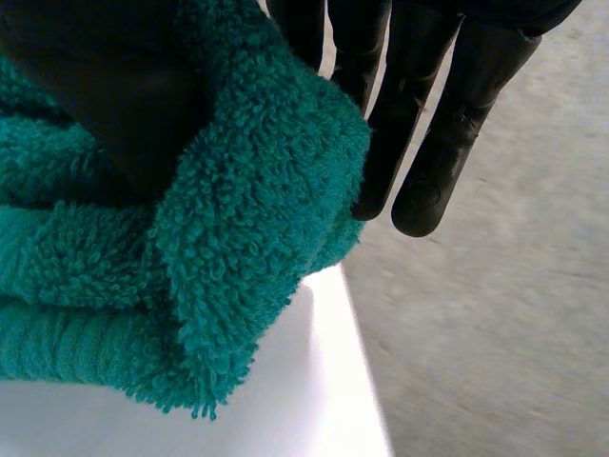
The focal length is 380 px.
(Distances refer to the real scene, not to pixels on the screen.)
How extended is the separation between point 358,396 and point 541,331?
451mm

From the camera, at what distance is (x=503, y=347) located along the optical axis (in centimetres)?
54.0

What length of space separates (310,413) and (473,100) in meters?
0.151

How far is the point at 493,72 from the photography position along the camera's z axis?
10.6 cm

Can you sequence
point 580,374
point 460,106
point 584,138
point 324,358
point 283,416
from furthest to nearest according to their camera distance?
1. point 580,374
2. point 584,138
3. point 324,358
4. point 283,416
5. point 460,106

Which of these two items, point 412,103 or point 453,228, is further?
point 453,228

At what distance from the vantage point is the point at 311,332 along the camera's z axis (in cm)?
25.0

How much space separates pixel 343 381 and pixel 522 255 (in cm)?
39.9

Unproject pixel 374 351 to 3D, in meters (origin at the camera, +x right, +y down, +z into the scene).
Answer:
(0.106, 0.183, 0.543)

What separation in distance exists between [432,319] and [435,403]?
144 mm

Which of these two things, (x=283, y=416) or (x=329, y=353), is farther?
(x=329, y=353)

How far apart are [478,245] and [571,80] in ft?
0.735

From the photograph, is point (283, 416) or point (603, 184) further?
point (603, 184)

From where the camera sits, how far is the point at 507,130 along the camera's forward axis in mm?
459

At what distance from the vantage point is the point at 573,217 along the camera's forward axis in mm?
487

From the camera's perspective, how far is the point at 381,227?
49.3 centimetres

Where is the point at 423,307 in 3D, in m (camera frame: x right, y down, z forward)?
(0.172, 0.114, 0.524)

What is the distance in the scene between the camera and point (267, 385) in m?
0.175

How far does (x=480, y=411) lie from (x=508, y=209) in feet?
1.042

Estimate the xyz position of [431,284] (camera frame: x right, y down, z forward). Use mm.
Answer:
(179, 81, 515)

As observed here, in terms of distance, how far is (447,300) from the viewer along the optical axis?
1.708 feet

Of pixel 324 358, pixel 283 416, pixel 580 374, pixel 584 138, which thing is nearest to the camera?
pixel 283 416

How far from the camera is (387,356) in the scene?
545 mm
